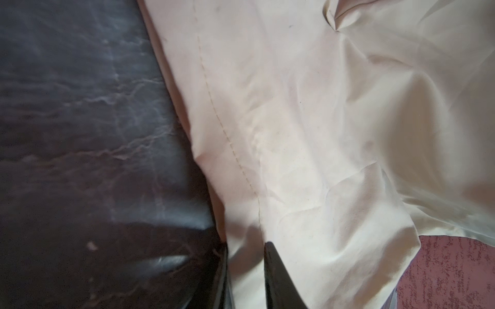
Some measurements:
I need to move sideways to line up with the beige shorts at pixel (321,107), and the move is 6.8 cm right.
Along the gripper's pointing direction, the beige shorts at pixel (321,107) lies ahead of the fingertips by 9.0 cm.
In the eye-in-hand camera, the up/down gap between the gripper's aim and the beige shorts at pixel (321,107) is 5.3 cm up.
